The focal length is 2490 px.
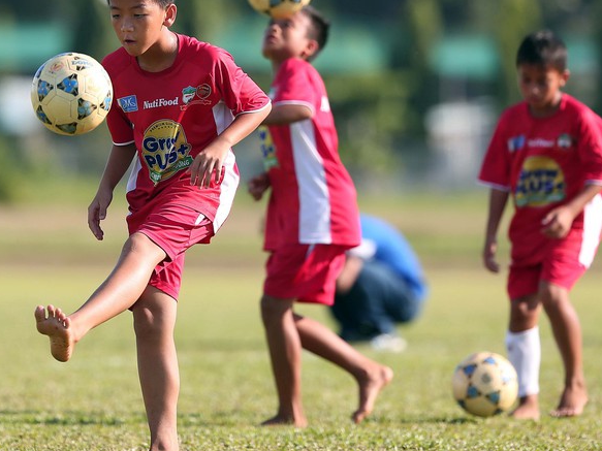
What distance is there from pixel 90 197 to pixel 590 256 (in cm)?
6353

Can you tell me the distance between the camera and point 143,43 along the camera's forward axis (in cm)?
1004

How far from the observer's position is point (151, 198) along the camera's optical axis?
10.5m

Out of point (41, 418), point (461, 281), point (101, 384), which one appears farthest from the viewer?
point (461, 281)

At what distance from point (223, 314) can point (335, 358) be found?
1446cm

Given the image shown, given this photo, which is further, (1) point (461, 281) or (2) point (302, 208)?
(1) point (461, 281)

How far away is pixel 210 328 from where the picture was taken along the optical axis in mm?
24766

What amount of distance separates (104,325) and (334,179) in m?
12.9

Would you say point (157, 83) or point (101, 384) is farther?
point (101, 384)

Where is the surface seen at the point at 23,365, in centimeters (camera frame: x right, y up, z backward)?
(-201, -102, -1805)

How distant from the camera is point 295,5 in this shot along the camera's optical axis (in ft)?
44.9

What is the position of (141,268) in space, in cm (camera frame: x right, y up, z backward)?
(-62, -17, -966)

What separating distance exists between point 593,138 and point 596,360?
5332 mm

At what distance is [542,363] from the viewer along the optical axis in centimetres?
1879

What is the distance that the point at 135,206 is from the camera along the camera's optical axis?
1057 cm

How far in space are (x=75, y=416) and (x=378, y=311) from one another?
29.7 feet

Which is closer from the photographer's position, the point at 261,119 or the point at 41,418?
the point at 261,119

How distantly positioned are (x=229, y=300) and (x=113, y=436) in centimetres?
2061

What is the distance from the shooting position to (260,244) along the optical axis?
5472 centimetres

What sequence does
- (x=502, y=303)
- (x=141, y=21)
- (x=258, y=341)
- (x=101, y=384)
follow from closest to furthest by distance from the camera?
(x=141, y=21)
(x=101, y=384)
(x=258, y=341)
(x=502, y=303)

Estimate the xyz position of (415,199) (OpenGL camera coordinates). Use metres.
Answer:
(3.61, 0.81, -78.52)

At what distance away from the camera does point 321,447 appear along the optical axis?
10843 millimetres

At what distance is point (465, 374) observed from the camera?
516 inches
